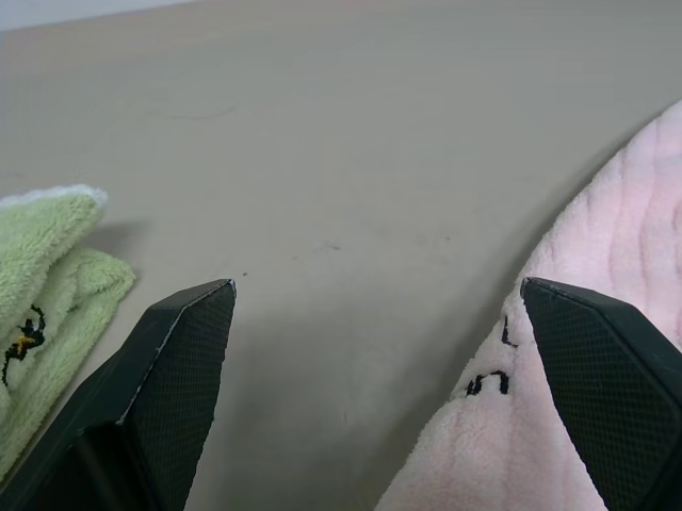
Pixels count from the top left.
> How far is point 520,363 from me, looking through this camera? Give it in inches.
5.1 in
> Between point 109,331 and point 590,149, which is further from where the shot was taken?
point 590,149
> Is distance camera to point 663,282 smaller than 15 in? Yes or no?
yes
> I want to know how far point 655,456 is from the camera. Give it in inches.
2.4 in
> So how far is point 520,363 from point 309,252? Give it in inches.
4.2 in
